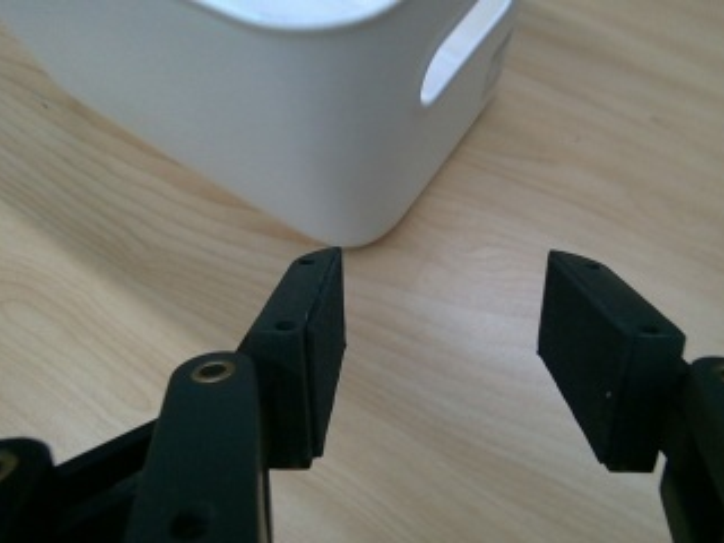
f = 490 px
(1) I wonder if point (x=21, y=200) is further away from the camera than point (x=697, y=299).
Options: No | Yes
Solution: Yes
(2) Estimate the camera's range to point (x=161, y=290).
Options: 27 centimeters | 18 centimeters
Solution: 27 centimeters
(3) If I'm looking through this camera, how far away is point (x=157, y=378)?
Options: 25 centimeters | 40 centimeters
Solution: 25 centimeters
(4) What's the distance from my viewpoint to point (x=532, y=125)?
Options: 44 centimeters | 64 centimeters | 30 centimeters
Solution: 30 centimeters
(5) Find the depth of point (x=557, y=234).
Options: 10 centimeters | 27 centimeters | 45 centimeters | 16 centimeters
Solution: 27 centimeters
